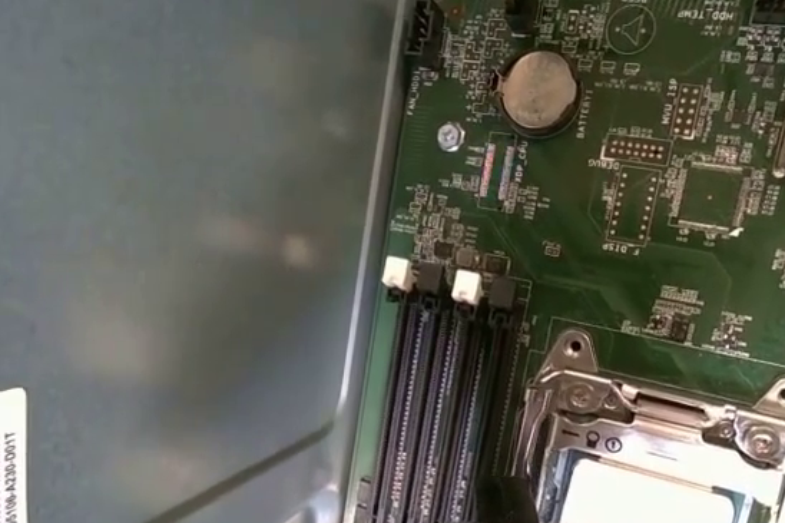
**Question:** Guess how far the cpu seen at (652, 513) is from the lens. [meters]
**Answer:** roughly 0.149 meters

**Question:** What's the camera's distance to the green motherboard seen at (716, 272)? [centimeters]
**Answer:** roughly 14.5 centimeters

